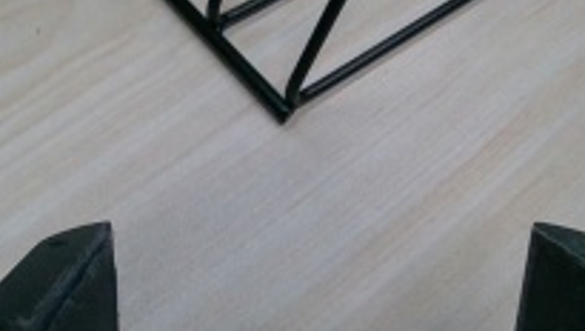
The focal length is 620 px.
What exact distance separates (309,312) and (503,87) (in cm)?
8.4

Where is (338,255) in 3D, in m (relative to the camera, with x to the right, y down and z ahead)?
(0.010, 0.021, 0.142)

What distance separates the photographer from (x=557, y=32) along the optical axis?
0.601ft

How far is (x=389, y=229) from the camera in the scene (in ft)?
0.481

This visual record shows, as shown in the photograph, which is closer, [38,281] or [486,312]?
[38,281]

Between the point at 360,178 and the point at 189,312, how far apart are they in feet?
0.174

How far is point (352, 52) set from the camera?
17.4cm

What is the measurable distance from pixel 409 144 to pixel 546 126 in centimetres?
3.7

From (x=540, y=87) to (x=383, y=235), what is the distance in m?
0.065

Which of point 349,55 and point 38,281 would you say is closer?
point 38,281

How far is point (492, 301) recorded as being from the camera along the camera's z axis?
0.139m

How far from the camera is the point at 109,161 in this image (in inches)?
5.95

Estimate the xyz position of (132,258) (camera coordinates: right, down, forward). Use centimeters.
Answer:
(-3.6, 2.1, 13.8)

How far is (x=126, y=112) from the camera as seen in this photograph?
0.521 feet

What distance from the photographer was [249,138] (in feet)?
0.517

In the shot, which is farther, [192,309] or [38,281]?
[192,309]

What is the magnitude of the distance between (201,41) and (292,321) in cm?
8.2

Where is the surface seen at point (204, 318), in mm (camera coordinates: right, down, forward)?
(-19, 33, 132)

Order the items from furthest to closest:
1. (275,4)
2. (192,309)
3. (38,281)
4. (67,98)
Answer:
(275,4)
(67,98)
(192,309)
(38,281)

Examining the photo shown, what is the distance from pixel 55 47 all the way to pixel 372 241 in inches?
3.90

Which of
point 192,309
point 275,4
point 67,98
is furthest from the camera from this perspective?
point 275,4

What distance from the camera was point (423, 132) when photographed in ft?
0.531

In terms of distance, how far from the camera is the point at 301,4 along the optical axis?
0.183 meters
